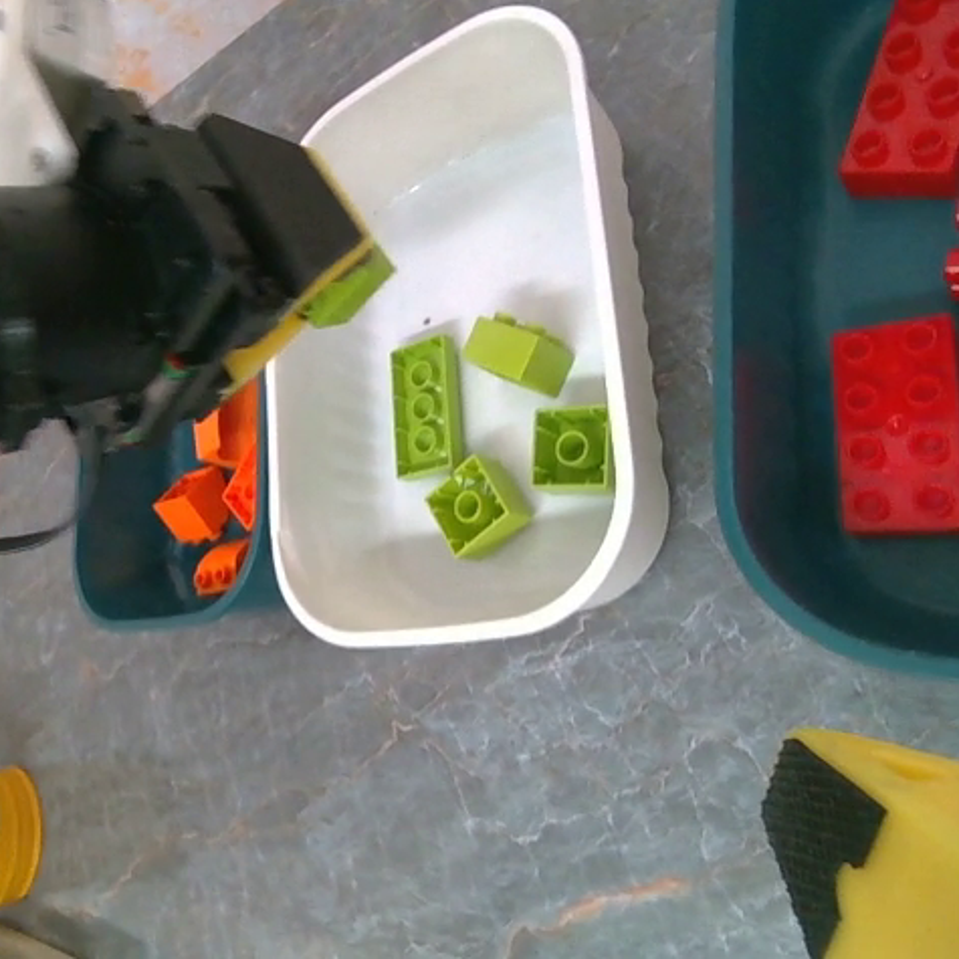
For a person facing the camera, which one is on their left, the orange lego at (x=192, y=509) or the green oblong lego at (x=427, y=414)? Answer: The green oblong lego.
If the orange lego at (x=192, y=509) and the green oblong lego at (x=427, y=414) got mixed up and traded places, where would the orange lego at (x=192, y=509) sit relative to the green oblong lego at (x=427, y=414) afterward, left or right? Answer: Right.
